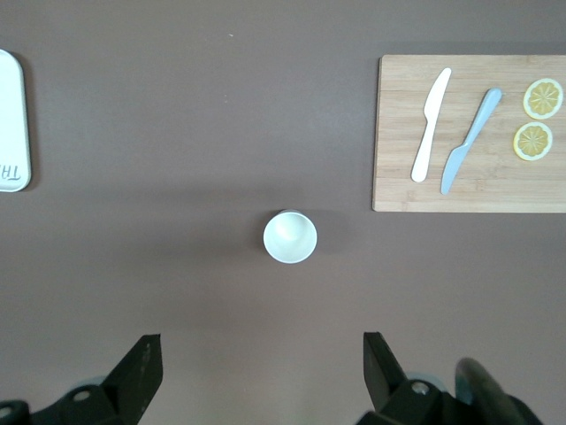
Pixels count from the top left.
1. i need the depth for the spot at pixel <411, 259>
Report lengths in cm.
57.9 cm.
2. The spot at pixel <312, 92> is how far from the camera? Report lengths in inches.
20.9 in.
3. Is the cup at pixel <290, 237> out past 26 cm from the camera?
Yes.
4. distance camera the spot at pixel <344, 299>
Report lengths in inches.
23.4 in.
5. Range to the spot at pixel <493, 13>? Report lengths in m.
0.505 m.
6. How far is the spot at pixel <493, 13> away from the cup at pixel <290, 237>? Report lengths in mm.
456 mm.
